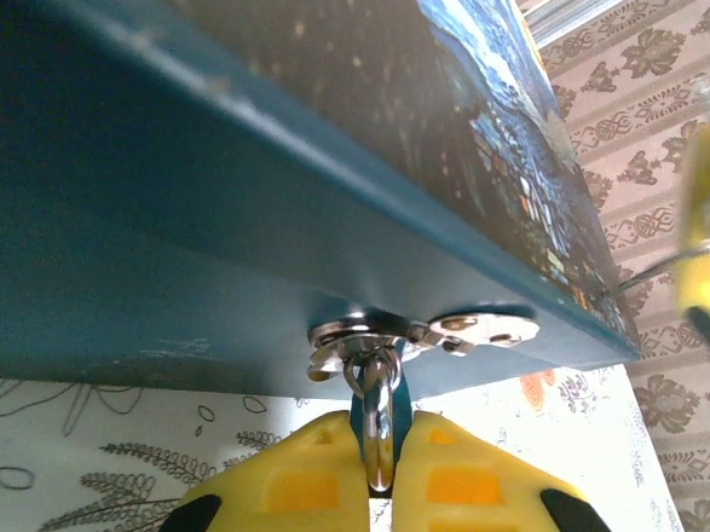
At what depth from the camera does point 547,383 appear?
0.942 feet

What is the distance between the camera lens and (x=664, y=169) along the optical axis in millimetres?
571

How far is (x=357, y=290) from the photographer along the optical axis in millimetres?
63

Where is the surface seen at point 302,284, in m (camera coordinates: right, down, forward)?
(-0.007, 0.002, 0.060)

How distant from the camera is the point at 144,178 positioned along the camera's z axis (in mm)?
39

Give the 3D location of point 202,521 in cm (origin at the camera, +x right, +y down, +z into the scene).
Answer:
(-1.9, 3.2, 5.9)

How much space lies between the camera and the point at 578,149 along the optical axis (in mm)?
637

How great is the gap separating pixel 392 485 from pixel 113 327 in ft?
0.156

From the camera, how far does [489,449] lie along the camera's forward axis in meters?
0.075

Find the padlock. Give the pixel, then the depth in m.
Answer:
(377,393), 0.076 m

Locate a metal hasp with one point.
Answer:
[463, 329]

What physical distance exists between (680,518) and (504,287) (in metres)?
0.641

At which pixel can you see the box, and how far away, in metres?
[221,242], 0.049 metres

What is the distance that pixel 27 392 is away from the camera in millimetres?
77

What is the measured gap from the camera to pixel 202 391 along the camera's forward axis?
0.330ft

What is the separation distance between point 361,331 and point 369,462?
2.1 cm

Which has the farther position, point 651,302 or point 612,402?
point 651,302

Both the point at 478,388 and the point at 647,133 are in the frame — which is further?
the point at 647,133

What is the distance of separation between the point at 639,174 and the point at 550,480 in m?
0.639

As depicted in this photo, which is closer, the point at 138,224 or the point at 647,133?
the point at 138,224
